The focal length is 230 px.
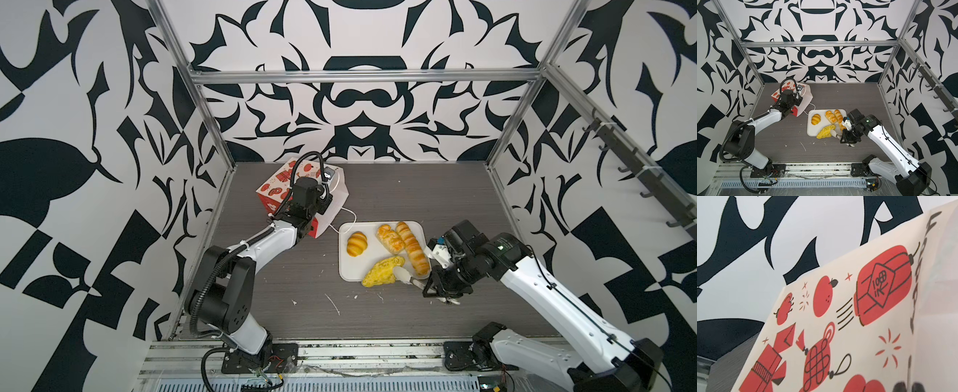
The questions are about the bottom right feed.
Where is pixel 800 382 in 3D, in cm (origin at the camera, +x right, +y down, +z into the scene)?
(-1.6, 6.0, 19.1)

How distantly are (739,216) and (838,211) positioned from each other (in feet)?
0.461

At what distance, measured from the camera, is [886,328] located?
12.9cm

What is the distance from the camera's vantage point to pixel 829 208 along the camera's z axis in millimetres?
381

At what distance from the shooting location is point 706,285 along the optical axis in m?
0.467

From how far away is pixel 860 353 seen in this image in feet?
0.462

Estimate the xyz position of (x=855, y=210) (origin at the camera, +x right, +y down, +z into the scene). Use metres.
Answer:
(0.046, -0.135, 0.383)

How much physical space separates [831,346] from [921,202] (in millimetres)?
318

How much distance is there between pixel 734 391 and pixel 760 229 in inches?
8.89

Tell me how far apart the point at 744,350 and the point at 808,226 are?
0.255 m

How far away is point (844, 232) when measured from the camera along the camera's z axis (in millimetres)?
410

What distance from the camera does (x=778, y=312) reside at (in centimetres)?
27.3

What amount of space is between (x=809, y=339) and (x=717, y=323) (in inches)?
14.44

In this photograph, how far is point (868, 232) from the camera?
1.351 ft

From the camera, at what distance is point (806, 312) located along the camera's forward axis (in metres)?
0.235

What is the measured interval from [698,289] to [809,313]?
0.304 metres

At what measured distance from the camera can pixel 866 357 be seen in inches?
5.27

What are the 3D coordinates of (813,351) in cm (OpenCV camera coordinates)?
(-0.8, 4.2, 19.7)
